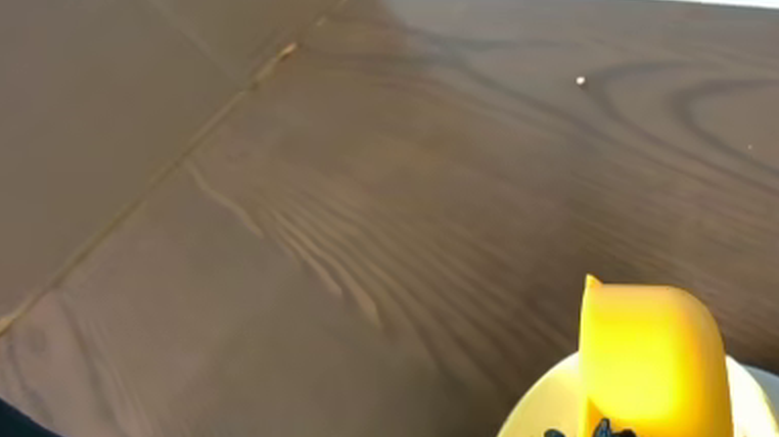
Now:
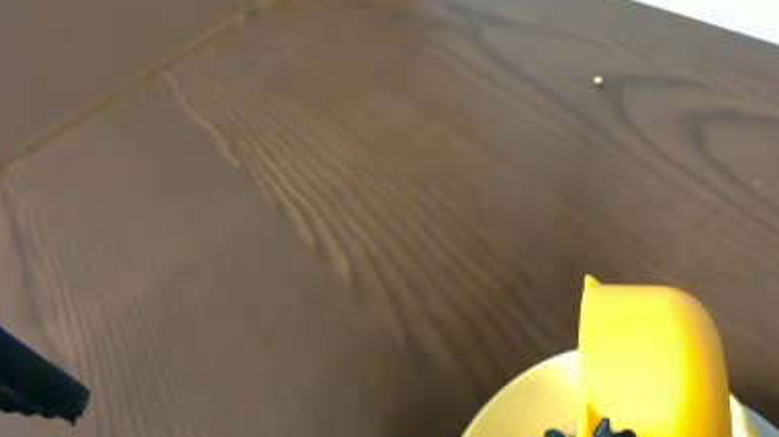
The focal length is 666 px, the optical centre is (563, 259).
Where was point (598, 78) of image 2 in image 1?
[580, 79]
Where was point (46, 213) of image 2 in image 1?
[102, 314]
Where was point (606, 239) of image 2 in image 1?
[611, 234]
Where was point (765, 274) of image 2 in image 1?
[772, 236]
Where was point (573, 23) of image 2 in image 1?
[549, 30]
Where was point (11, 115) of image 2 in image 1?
[57, 230]
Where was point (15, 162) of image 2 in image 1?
[69, 273]
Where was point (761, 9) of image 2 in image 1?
out of view
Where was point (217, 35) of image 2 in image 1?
[226, 116]
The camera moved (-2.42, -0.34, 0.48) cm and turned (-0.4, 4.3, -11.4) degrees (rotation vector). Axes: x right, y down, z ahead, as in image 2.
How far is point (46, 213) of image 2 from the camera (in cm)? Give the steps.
Same point in image 1: (102, 314)
Lens distortion: too large to triangulate
Estimated depth ≈ 61.7 cm
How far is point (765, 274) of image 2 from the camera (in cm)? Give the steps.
Same point in image 1: (772, 236)
Lens distortion: small
Corrected for the turn = (772, 236) rotated by (0.4, -4.3, 11.4) degrees = (719, 268)
Disparity in x = 719 − 765 = -46 px
Pixels from centre = 719 − 563 = 156 px
Depth = (focal length × move right − pixels from centre × move ahead) ÷ disparity = (666 × (-2.42) − 156 × 0.48) ÷ (-46) = (-1611.72 − 74.88) ÷ (-46) = -1686.6 ÷ (-46) = 36.7 cm
